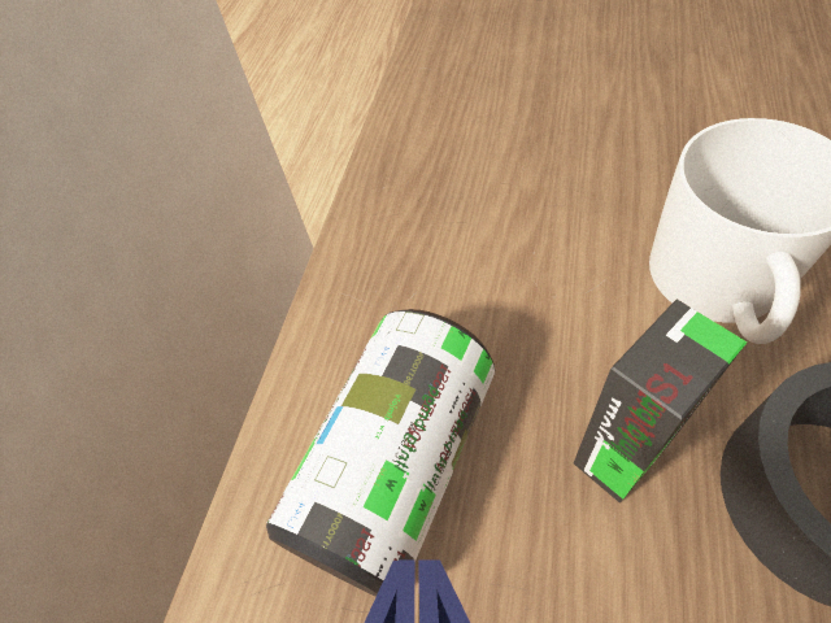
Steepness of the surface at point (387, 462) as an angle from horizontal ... 21°
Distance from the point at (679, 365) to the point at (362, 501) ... 13.2 centimeters
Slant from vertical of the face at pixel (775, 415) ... 90°
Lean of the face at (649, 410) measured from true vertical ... 0°
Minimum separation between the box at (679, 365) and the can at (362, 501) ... 5.0 centimeters
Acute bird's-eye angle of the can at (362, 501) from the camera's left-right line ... 65°
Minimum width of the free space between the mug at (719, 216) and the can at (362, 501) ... 12.0 centimeters
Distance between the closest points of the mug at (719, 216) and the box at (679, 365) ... 6.0 centimeters
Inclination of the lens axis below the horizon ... 56°
